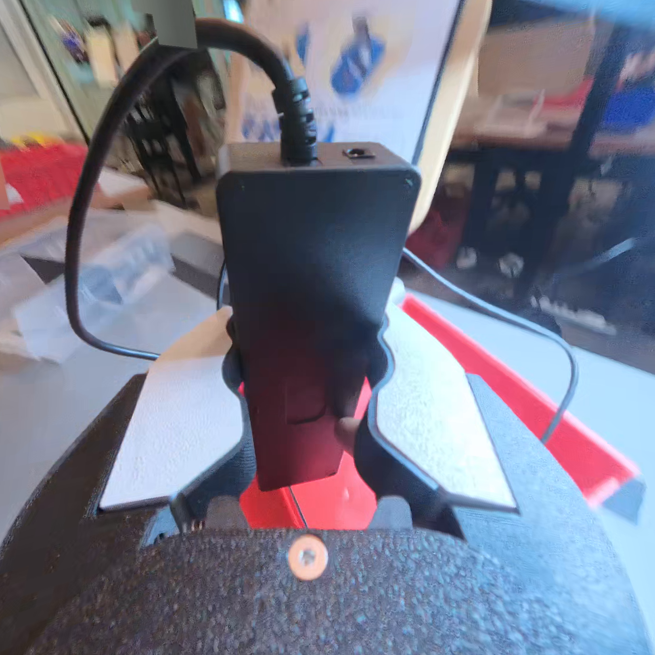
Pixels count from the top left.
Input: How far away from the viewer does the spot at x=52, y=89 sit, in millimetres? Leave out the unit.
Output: 4457
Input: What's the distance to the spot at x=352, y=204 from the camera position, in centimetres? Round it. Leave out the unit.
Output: 8
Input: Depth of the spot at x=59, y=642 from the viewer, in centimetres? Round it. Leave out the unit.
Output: 4
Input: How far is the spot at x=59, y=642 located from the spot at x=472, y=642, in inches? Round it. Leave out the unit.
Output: 2
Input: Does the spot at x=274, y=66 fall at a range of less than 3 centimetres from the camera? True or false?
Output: false
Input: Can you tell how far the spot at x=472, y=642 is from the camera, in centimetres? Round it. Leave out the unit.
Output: 4
